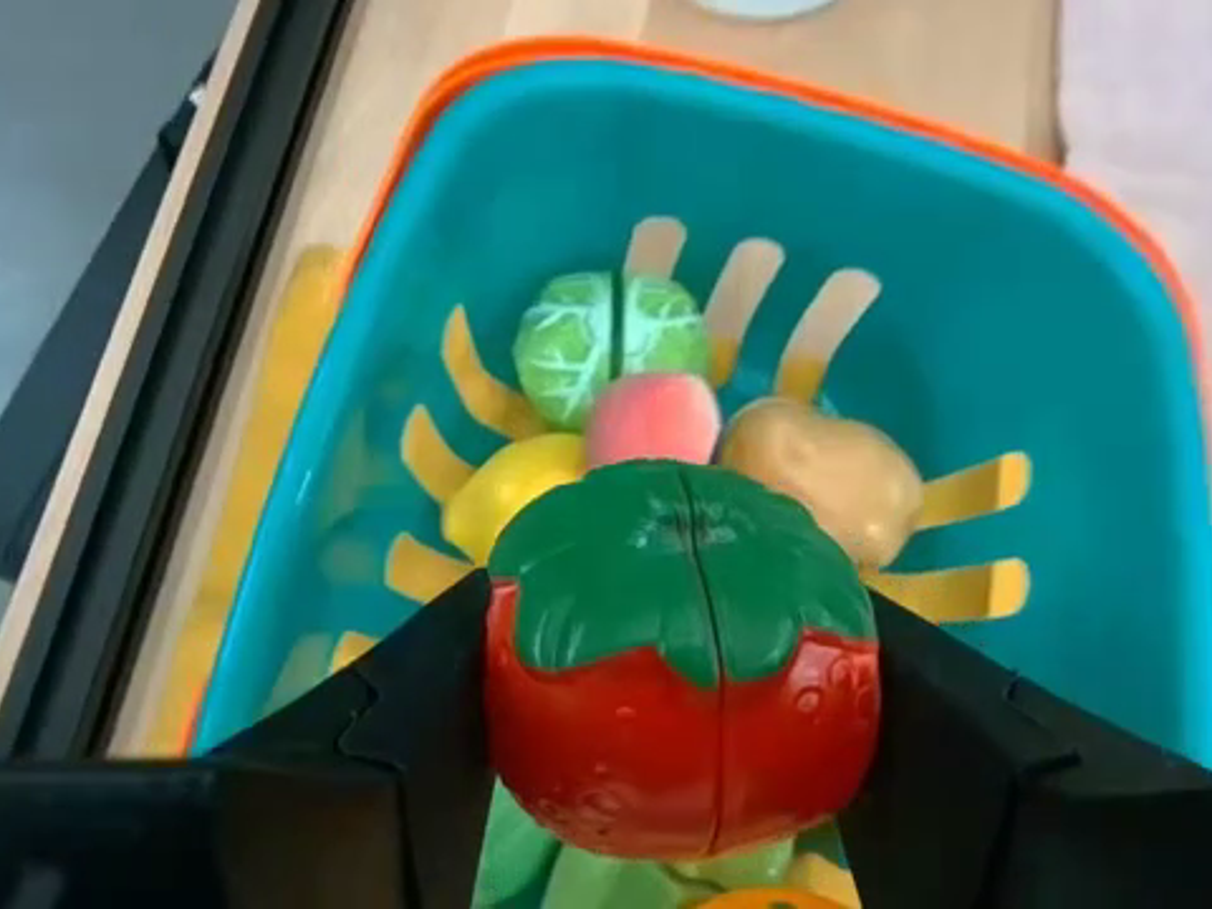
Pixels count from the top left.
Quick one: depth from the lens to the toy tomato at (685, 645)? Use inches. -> About 2.9 inches
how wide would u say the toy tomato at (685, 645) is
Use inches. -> About 1.5 inches
